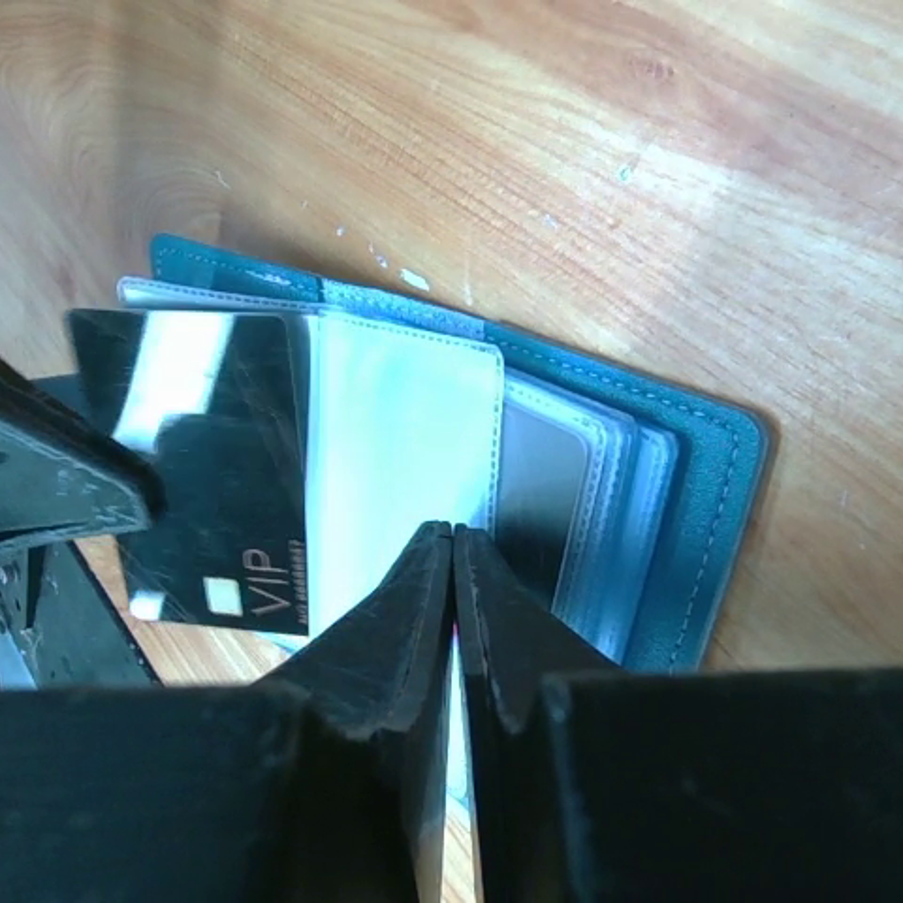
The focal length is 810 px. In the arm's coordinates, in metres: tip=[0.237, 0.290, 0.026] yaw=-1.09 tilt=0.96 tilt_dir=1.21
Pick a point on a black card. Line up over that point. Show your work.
Black card: at (217, 565)
Spot straight below the gripper: (503, 520)
Error right in the picture ~ -0.073 m
Error up in the picture ~ -0.022 m
Picture right, in the arm's axes = (cos(yaw), sin(yaw)) = (cos(-1.09), sin(-1.09)) = (0.462, -0.887)
Picture up, in the arm's axes = (-sin(yaw), cos(yaw)) = (0.887, 0.462)
Move = error right * picture right + error up * picture up = -0.073 * (0.462, -0.887) + (-0.022) * (0.887, 0.462) = (-0.053, 0.055) m
New position = tip + move = (0.237, 0.290) + (-0.053, 0.055) = (0.184, 0.345) m
Distance to move = sqrt((-0.053)**2 + 0.055**2) = 0.076 m
Lined up before the move (within 0.02 m)? 0.076 >= 0.02, so no
